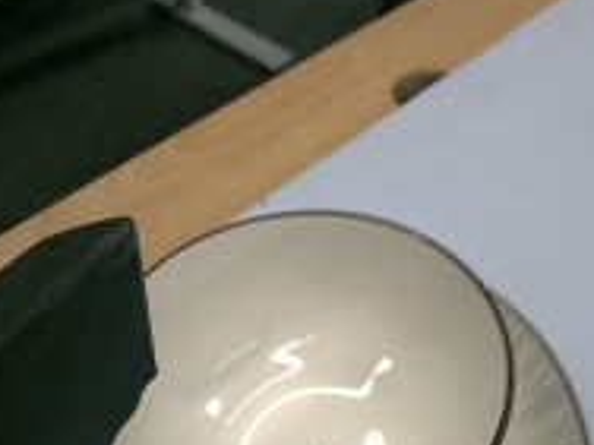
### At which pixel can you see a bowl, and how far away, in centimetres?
(311, 392), 25.1 centimeters

